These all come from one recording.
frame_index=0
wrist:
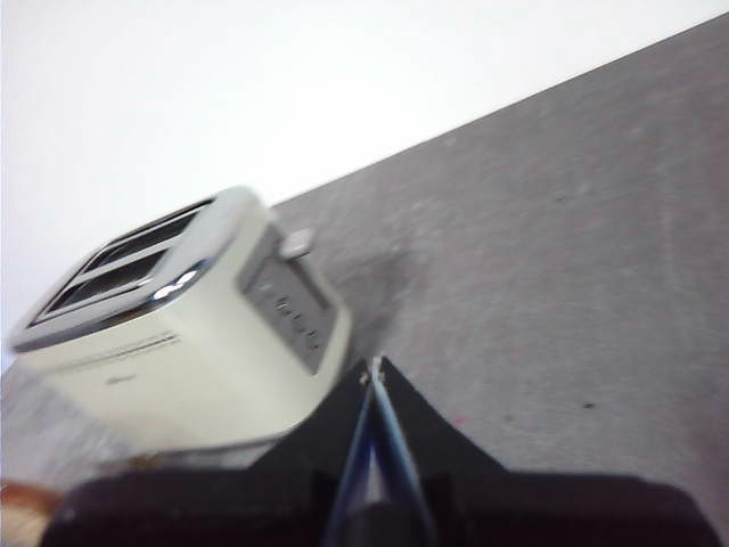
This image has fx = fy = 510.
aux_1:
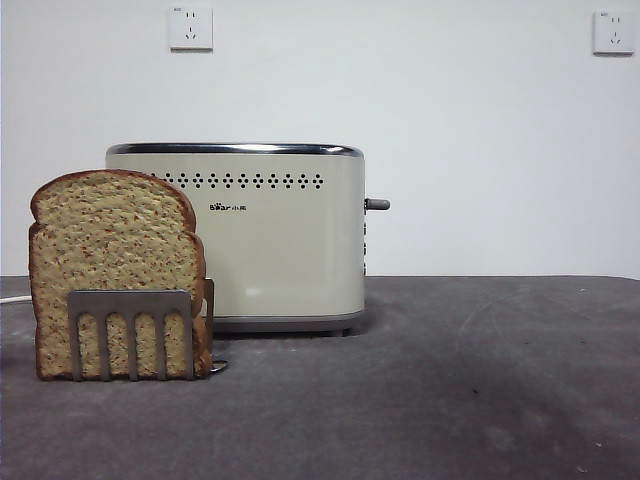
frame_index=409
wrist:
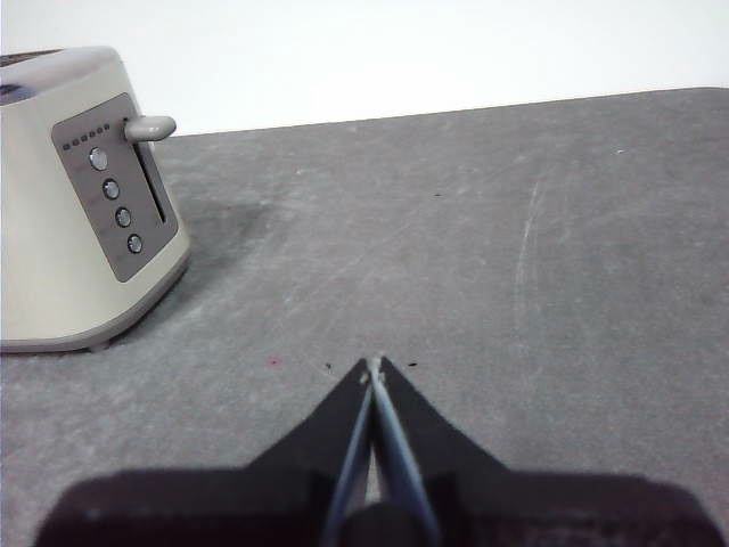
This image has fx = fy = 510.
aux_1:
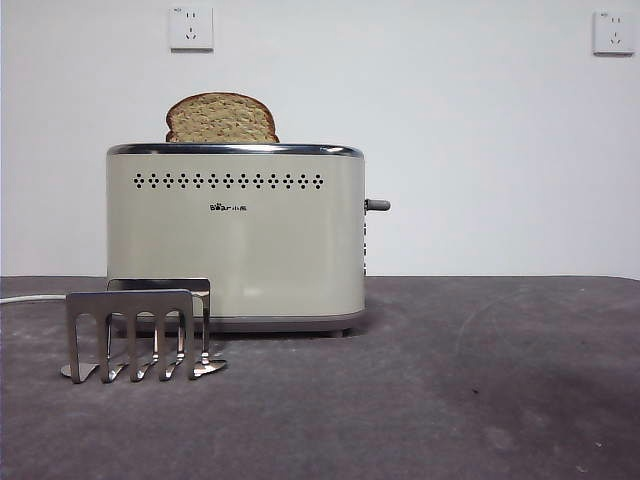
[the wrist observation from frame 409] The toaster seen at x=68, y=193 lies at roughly 12.3 inches from the camera.
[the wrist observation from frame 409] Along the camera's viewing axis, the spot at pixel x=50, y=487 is 10.7 inches out.
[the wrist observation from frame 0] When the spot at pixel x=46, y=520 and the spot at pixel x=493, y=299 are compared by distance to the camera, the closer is the spot at pixel x=46, y=520.
